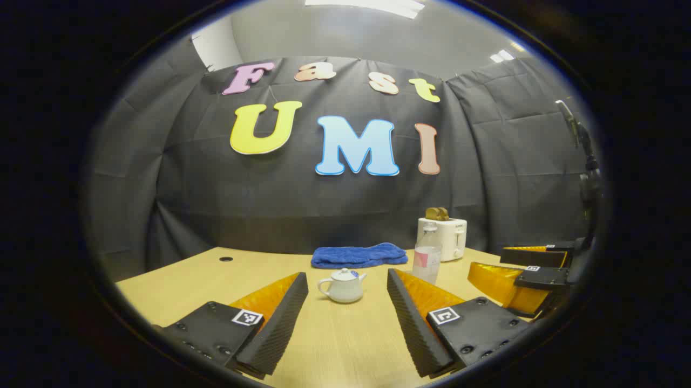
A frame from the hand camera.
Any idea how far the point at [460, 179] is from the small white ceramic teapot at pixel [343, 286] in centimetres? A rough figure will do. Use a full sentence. Measured point to point, the point at [460, 179] and the small white ceramic teapot at pixel [343, 286] are 84 centimetres apart.
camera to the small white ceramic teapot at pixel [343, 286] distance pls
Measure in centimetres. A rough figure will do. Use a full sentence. The camera is separated from the small white ceramic teapot at pixel [343, 286] by 33 centimetres.
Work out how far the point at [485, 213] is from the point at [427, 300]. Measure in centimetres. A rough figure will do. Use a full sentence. Between the point at [485, 213] and the point at [427, 300], the distance is 94 centimetres.
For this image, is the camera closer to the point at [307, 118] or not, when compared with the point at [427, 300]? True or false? false
